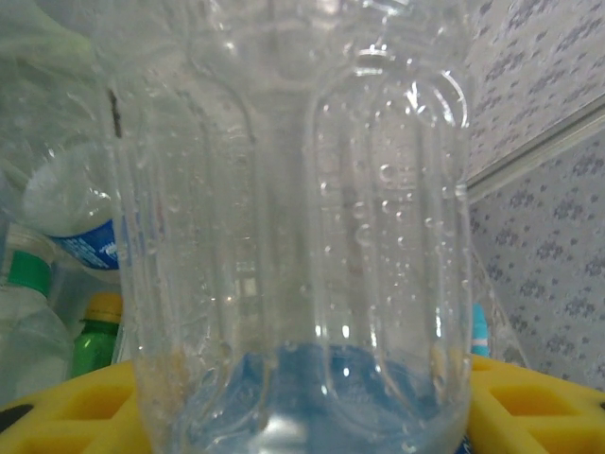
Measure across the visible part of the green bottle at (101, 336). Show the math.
True size ≈ 2.0 cm
Edge pixels: (81, 332), (115, 340)
Size in the image = √((115 - 81)² + (340 - 332)²) = 35 px
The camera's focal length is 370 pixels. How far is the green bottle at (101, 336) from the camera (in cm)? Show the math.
Distance from the camera = focal length · true size / size in the image = 370 · 2.0 / 35 = 21.1 cm
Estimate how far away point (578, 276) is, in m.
0.687
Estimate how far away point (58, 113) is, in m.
0.173
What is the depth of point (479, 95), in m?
0.499
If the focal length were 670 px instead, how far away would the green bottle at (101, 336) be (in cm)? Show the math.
Distance from the camera = focal length · true size / size in the image = 670 · 2.0 / 35 = 38.3 cm
